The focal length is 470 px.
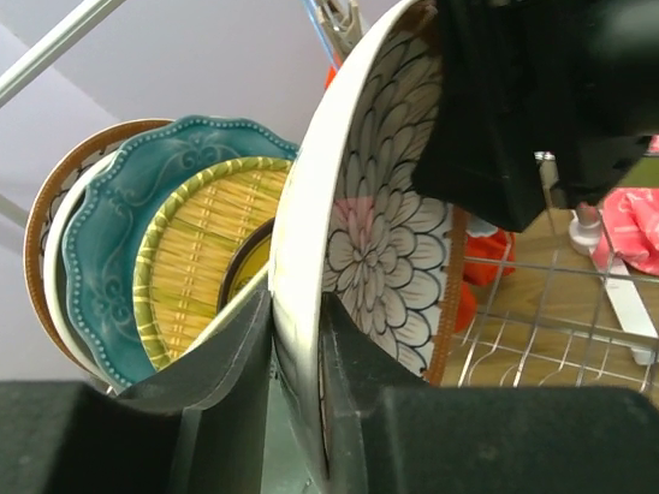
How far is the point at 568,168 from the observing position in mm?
166

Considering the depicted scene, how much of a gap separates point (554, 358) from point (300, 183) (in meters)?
0.55

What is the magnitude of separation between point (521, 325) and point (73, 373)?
64.3 cm

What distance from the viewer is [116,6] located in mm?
392

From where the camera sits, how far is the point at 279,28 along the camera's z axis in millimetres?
664

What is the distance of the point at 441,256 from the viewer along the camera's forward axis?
0.24 meters

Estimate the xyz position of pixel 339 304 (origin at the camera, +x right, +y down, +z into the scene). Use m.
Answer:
(0.003, 0.016, 0.130)

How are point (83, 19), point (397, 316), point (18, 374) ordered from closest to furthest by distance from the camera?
point (397, 316) → point (83, 19) → point (18, 374)

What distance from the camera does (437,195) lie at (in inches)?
8.78

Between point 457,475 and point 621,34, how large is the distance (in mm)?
156

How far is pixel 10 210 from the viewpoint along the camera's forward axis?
583mm

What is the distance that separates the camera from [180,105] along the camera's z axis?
0.81 meters

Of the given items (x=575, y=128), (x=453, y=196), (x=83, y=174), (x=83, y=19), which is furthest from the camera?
(x=83, y=19)

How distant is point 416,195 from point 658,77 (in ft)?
0.38

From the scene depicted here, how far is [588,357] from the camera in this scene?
54.7 centimetres

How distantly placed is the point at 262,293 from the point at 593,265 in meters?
0.59

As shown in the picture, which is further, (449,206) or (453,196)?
(449,206)

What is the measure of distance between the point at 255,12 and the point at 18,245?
47.3 centimetres

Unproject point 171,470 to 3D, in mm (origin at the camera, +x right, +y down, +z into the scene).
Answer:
(-19, 26, 55)

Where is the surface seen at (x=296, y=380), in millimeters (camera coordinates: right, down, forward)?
(-8, 33, 117)

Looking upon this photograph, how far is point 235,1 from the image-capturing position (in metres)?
0.64

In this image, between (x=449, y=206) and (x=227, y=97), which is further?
(x=227, y=97)

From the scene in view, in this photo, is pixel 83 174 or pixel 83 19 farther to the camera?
pixel 83 19
